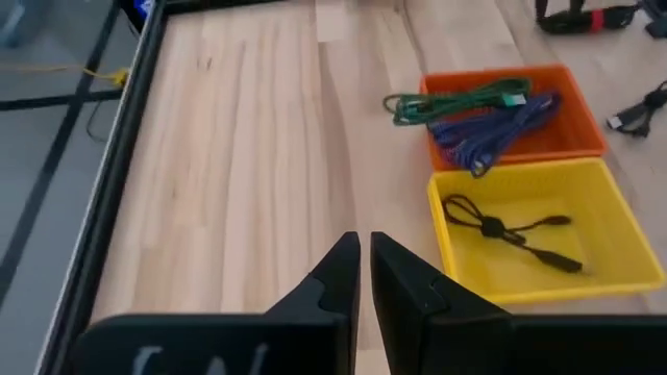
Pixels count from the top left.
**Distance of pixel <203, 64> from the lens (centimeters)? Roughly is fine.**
About 50 cm.

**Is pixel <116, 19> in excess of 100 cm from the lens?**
yes

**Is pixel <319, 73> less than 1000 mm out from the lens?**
yes

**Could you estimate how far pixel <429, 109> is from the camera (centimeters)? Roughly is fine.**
I'd say 32 cm.

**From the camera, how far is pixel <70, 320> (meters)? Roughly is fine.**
The camera is 0.32 m from pixel <70, 320>.

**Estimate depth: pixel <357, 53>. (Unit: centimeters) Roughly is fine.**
49 cm from the camera.

